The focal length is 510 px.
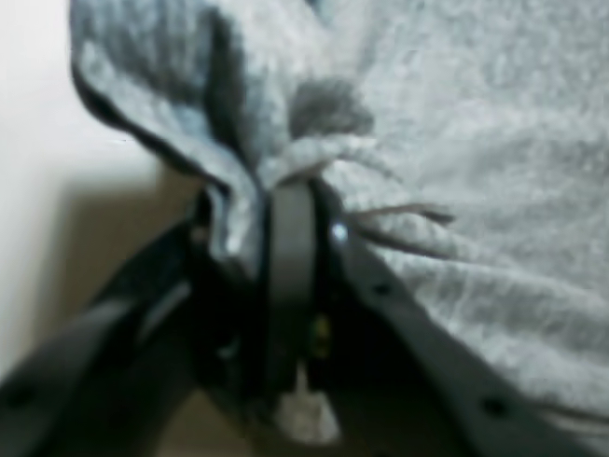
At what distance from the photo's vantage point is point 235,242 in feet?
0.310

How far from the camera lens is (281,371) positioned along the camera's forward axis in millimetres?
99

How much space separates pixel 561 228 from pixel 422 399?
15.8 centimetres

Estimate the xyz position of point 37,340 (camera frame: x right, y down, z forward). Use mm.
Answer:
(-89, 37, 159)

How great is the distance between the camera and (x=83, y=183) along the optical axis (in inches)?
6.64

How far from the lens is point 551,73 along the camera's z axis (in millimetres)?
210

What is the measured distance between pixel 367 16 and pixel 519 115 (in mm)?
70

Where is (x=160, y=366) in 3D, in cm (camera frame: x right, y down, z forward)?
(-2.4, 2.3, 8.1)

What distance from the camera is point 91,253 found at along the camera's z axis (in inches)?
6.56

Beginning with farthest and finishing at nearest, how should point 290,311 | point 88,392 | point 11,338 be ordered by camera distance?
point 11,338, point 290,311, point 88,392

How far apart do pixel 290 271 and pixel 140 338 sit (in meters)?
0.032

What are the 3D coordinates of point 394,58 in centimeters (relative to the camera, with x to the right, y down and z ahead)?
(3.3, -6.3, 19.4)

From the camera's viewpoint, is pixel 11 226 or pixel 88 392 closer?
pixel 88 392

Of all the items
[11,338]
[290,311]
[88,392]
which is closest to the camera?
[88,392]

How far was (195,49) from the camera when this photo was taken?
0.327 feet

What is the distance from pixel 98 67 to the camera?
0.323 feet

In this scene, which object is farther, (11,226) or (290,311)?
(11,226)

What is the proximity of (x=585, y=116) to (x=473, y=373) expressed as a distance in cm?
17.5

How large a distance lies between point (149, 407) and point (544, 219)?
0.169 m

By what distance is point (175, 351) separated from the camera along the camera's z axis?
0.085m

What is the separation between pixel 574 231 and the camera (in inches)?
7.98

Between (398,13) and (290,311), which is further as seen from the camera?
(398,13)
